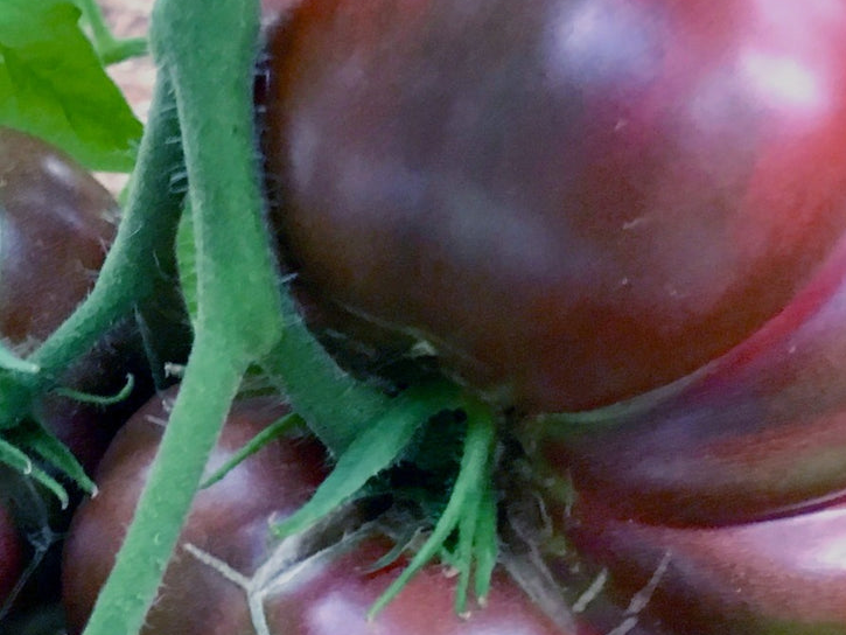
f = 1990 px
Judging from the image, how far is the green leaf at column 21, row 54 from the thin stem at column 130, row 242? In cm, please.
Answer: 6.9
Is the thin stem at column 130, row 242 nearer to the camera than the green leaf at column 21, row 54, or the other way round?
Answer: thin stem
